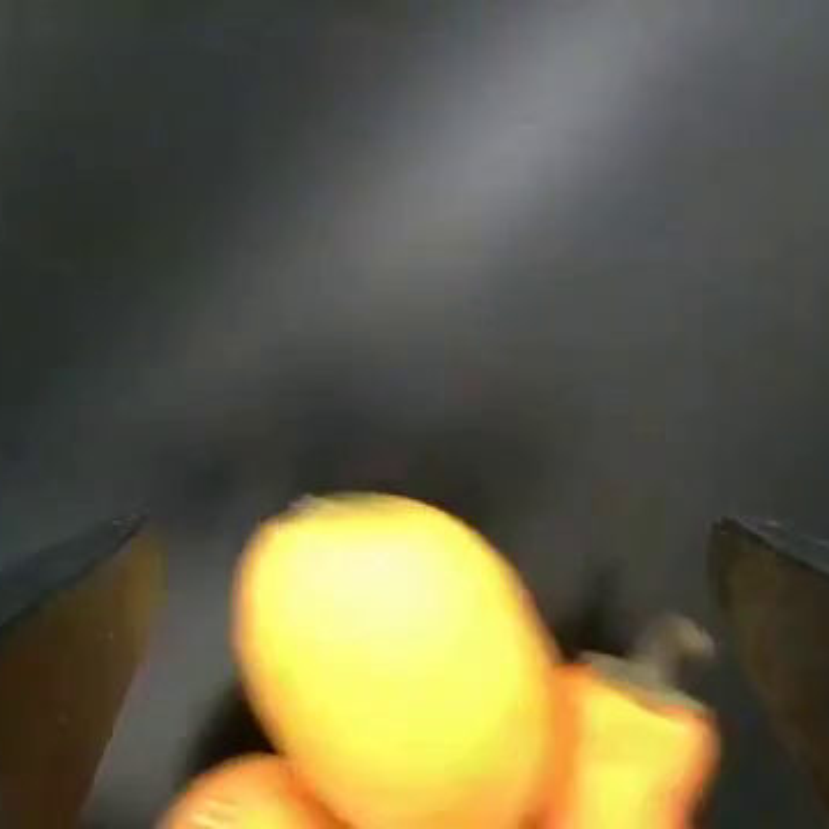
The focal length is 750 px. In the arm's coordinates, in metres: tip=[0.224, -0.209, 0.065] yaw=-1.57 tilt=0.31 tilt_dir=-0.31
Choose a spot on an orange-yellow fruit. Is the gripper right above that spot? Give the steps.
Orange-yellow fruit: at (394, 643)
Where the gripper would land: (406, 504)
Offset right in the picture ≈ -0.004 m
Offset up in the picture ≈ -0.023 m
Picture right, in the arm's axes = (cos(yaw), sin(yaw)) = (cos(-1.57), sin(-1.57)) = (0.001, -1.000)
Picture up, in the arm's axes = (-sin(yaw), cos(yaw)) = (1.000, 0.001)
Move = offset right × picture right + offset up × picture up = -0.004 × (0.001, -1.000) + (-0.023) × (1.000, 0.001) = (-0.023, 0.004) m
New position = tip + move = (0.224, -0.209) + (-0.023, 0.004) = (0.201, -0.205) m
Length of the move = √((-0.023)² + 0.004²) = 0.023 m
Lined up (within 0.02 m)? 0.023 ≥ 0.02, so no
